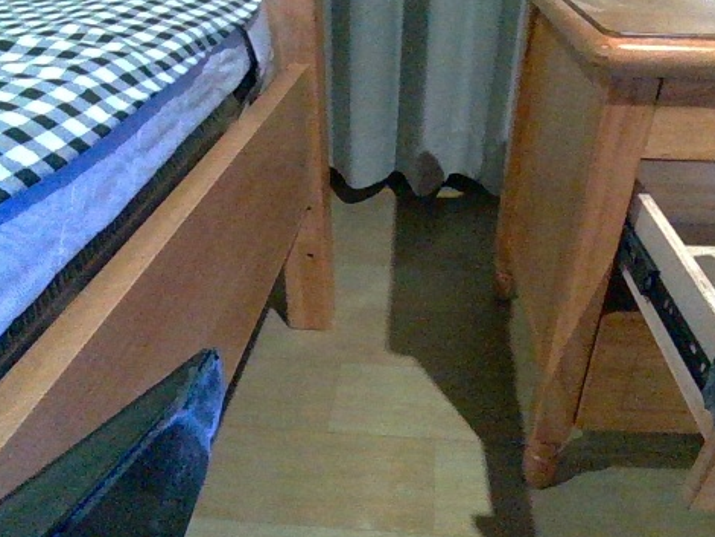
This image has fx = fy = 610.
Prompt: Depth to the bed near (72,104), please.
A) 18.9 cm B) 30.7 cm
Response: B)

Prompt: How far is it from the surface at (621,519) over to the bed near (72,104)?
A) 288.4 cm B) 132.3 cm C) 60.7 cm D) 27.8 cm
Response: C)

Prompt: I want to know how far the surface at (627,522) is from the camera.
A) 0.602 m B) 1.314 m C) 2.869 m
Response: A)

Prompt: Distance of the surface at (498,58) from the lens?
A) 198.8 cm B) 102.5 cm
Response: B)

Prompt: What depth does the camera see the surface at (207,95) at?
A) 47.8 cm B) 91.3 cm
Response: A)

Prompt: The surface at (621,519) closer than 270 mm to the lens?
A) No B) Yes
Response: A)

